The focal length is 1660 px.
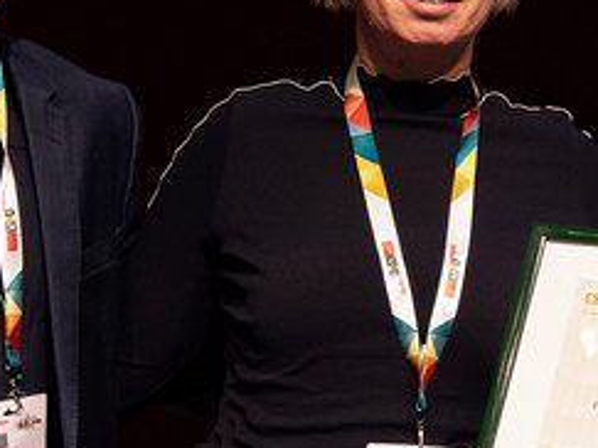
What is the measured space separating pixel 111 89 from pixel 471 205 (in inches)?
20.2

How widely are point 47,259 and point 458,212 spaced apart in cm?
53

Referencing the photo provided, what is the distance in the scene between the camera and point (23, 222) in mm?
2029

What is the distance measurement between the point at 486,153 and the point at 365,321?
0.30 metres

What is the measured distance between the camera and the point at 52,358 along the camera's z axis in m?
2.03

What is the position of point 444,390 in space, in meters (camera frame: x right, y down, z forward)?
(0.18, 0.21, 2.06)

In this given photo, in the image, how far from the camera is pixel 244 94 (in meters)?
2.26

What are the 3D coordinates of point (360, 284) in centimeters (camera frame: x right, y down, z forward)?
(8, 8, 209)

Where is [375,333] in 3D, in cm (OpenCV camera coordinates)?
(9, 14, 207)

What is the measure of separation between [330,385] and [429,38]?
46 cm

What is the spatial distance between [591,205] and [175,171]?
22.1 inches

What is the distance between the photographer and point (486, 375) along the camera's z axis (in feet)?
6.82

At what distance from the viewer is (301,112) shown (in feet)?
7.27

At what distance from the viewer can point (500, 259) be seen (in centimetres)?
212

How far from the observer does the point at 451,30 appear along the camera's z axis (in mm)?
2145

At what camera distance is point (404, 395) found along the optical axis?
206 cm

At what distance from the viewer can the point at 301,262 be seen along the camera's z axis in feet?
6.89

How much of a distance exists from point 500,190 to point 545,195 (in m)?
0.06
